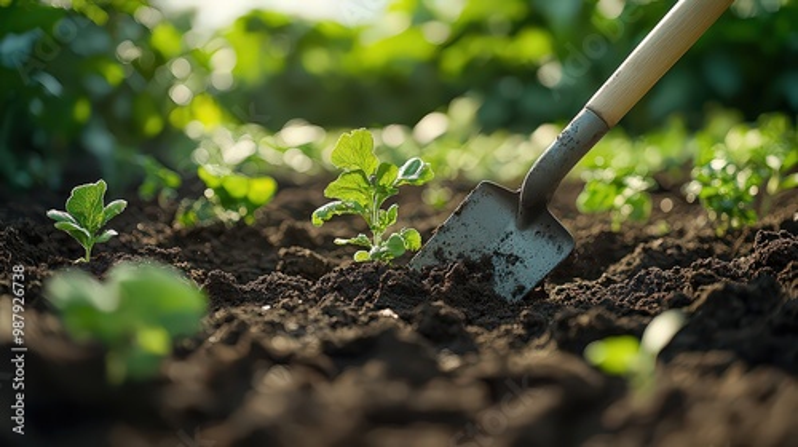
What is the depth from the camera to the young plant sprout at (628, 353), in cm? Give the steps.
Edges: (678, 309), (633, 388)
Actual span across the line of sight ~ 12.2 cm
Apparent span = sqrt((678 - 633)**2 + (388 - 309)**2) = 91 px
Focal length ~ 950 px
Depth = focal length * actual span / apparent span = 950 * 12.2 / 91 = 127.4 cm
